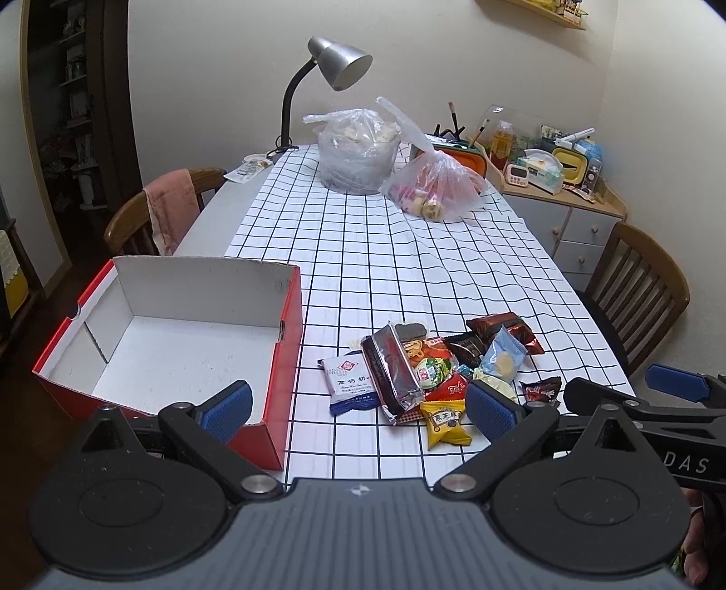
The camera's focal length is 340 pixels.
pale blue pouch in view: 1
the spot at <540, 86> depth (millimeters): 950
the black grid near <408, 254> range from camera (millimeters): 628
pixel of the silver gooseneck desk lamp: <336, 63>
